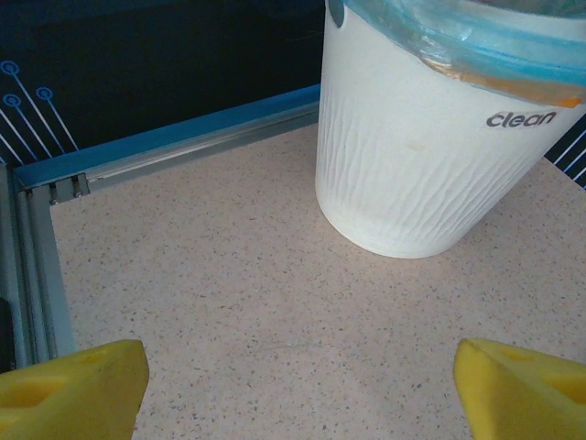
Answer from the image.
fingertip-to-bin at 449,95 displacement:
Right 10.3 cm, up 4.3 cm and forward 18.8 cm.
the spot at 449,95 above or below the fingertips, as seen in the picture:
Above.
